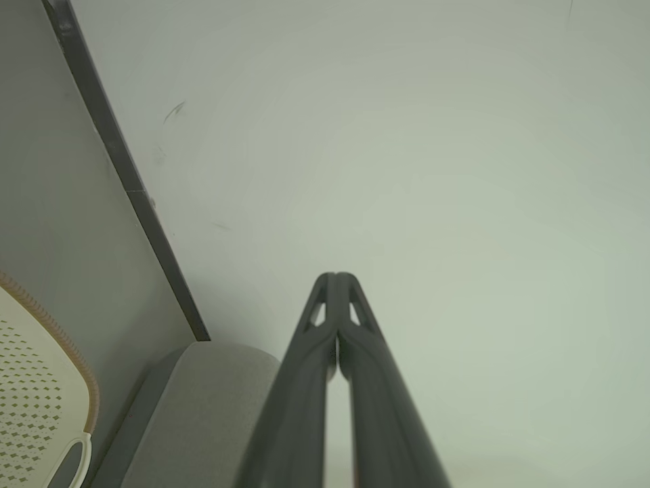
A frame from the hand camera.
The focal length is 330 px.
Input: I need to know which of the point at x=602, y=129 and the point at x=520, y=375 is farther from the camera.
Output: The point at x=520, y=375
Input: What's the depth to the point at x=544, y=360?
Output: Around 55.0 centimeters
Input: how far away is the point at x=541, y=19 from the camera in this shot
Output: Around 33.2 centimeters
